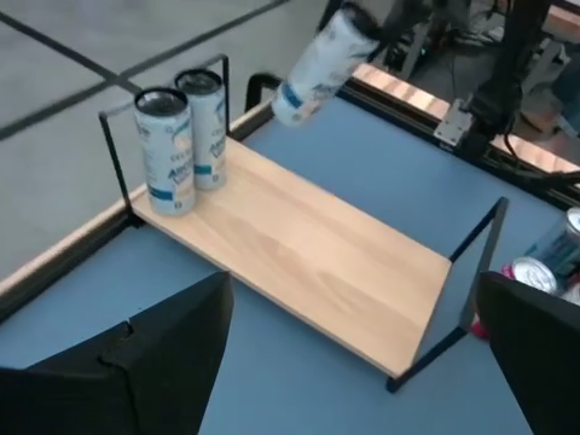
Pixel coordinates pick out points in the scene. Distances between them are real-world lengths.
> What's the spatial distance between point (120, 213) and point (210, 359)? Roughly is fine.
0.51 m
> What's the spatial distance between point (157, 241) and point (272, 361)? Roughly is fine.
0.23 m
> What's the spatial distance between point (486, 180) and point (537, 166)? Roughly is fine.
0.15 m
